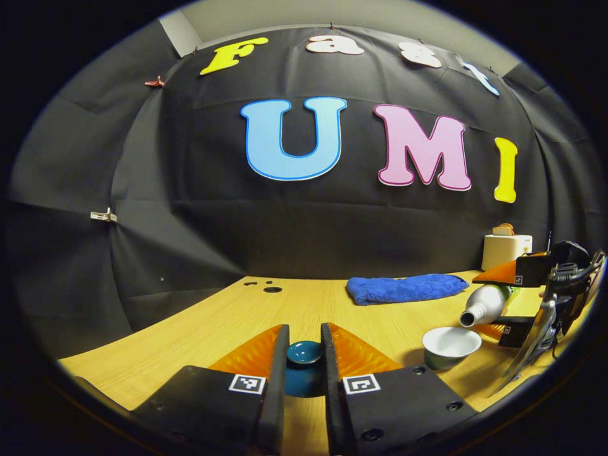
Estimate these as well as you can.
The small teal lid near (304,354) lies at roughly ten centimetres from the camera.
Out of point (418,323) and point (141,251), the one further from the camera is point (141,251).
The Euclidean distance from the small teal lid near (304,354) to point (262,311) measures thirty-four centimetres.
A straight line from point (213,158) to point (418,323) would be seventy-five centimetres long.
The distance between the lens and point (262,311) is forty centimetres.
